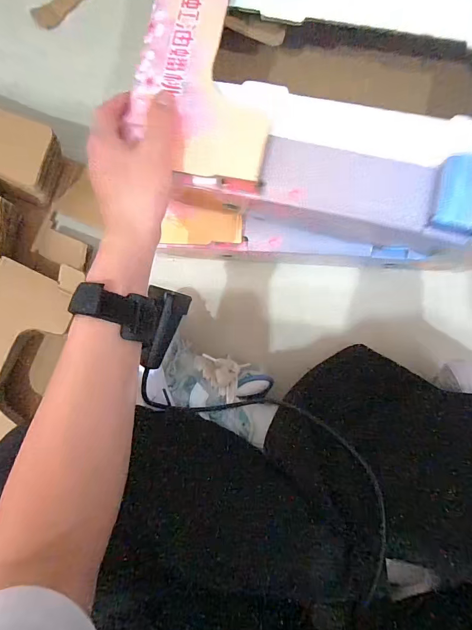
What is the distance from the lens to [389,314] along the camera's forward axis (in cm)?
47.6

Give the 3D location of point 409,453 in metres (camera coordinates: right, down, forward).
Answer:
(0.187, 0.149, 0.393)

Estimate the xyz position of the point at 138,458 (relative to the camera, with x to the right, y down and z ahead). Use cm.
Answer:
(-9.8, 14.4, 36.4)

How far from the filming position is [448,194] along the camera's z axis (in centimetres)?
28.5

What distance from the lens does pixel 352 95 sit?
0.417 m

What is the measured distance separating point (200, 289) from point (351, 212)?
0.248m

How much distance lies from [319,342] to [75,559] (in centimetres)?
35.5

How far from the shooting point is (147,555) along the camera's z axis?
0.339 m

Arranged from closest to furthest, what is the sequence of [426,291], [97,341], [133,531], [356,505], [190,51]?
[97,341] < [190,51] < [133,531] < [356,505] < [426,291]

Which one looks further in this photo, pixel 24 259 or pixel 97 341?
pixel 24 259

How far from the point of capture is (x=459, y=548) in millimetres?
348

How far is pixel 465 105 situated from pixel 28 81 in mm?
610

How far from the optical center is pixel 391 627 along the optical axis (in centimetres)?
33.9

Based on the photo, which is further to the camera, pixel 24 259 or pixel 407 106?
pixel 24 259

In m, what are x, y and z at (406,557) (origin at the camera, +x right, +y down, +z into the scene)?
(0.168, 0.238, 0.360)

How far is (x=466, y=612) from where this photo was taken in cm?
32.7

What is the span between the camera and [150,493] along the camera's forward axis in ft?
1.186

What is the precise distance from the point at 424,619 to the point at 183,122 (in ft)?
1.617

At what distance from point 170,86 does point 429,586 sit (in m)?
0.513

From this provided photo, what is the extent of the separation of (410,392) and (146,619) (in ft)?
1.100

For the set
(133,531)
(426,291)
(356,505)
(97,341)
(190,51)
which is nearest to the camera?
(97,341)

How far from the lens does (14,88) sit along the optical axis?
55.4 cm

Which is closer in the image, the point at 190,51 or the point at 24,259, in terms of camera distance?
the point at 190,51
